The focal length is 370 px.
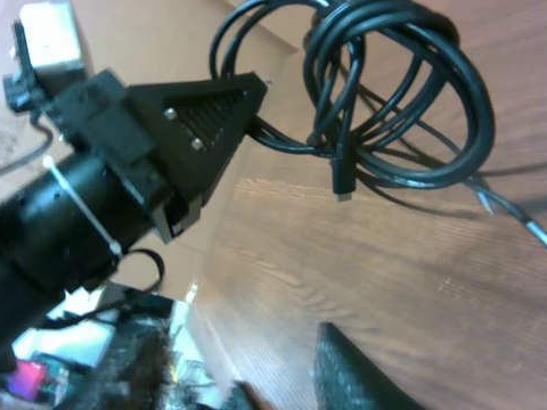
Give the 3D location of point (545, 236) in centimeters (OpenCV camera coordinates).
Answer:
(23.6, 2.7, 33.7)

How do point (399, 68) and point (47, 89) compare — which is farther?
point (399, 68)

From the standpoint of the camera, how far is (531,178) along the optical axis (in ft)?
1.20

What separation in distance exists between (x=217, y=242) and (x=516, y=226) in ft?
2.42

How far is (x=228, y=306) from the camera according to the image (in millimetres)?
797

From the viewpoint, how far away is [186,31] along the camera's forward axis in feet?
3.02

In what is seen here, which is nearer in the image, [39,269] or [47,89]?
[39,269]

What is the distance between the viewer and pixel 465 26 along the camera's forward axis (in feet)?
1.67

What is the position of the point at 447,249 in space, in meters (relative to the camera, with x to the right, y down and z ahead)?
(0.187, 0.049, 0.412)

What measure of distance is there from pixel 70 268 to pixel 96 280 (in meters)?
0.02

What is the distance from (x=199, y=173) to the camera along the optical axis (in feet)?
0.57

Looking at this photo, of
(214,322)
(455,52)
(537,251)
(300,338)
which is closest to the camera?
(455,52)

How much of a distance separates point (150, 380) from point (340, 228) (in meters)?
0.52

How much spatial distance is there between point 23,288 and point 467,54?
1.782 feet

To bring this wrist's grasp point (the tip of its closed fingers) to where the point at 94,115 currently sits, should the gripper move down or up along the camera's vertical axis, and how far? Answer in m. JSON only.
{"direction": "up", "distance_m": 0.070}

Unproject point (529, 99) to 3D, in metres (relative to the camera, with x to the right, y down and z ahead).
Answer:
(0.263, -0.109, 0.396)

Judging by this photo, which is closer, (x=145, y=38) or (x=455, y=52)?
(x=455, y=52)

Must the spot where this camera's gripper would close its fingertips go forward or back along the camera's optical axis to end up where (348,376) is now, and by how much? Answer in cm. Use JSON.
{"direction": "back", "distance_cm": 1.8}

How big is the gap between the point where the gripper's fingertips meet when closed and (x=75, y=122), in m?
0.11

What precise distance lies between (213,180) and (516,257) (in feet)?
1.02

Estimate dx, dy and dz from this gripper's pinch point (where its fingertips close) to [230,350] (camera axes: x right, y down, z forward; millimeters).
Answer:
(-78, 250, 626)

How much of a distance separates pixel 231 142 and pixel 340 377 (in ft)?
0.44

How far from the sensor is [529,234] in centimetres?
34.9

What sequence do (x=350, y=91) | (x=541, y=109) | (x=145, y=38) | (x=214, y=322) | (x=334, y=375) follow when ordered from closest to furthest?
1. (x=334, y=375)
2. (x=350, y=91)
3. (x=541, y=109)
4. (x=214, y=322)
5. (x=145, y=38)

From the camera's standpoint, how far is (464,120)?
17.94 inches

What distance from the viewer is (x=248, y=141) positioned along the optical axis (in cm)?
102.9

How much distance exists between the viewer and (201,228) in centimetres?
100.5
